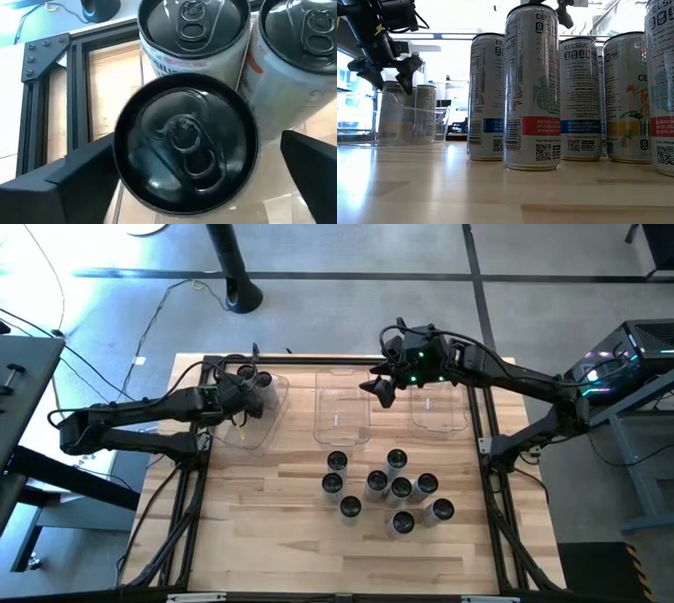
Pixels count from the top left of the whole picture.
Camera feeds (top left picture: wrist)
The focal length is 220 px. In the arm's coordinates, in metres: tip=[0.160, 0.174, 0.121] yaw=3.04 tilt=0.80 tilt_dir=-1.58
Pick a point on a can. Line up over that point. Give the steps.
Can: pixel (185, 148)
Where the gripper would land: (207, 141)
Offset right in the image ≈ -0.008 m
Offset up in the image ≈ -0.011 m
Image right, in the arm's axes = (cos(yaw), sin(yaw)) = (cos(3.04), sin(3.04)) = (-0.995, 0.101)
Image up, in the arm's axes = (-sin(yaw), cos(yaw)) = (-0.101, -0.995)
Move = offset right × image right + offset up × image up = -0.008 × (-0.995, 0.101) + (-0.011) × (-0.101, -0.995) = (0.009, 0.010) m
New position = tip + move = (0.160, 0.174) + (0.009, 0.010) = (0.169, 0.184) m
Distance to move = √(0.009² + 0.010²) = 0.013 m
Lined up already (within 0.02 m)? 0.013 < 0.02, so yes
